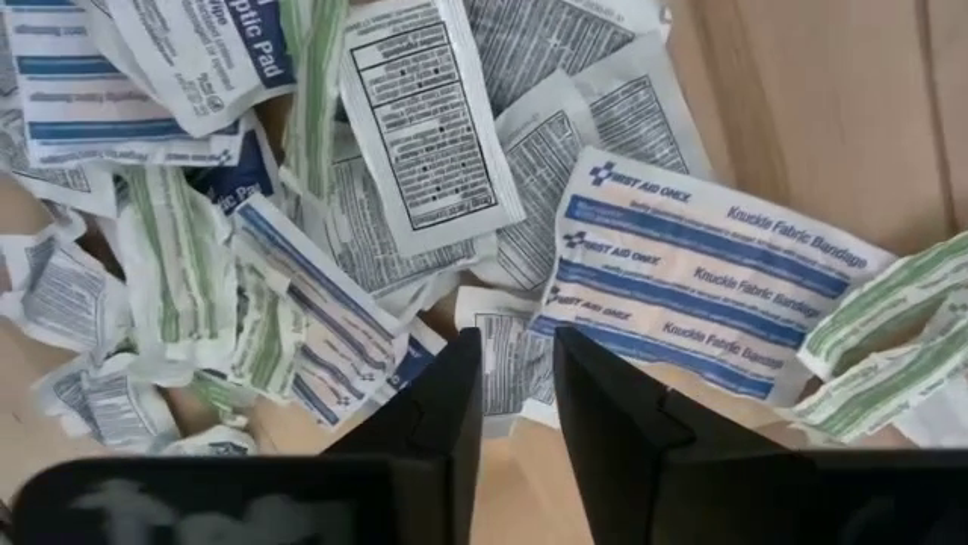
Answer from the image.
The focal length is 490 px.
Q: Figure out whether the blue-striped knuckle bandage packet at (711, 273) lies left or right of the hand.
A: right
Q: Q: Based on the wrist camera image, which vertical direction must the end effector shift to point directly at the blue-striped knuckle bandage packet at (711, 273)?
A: up
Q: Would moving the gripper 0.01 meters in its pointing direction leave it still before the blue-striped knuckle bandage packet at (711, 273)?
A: yes
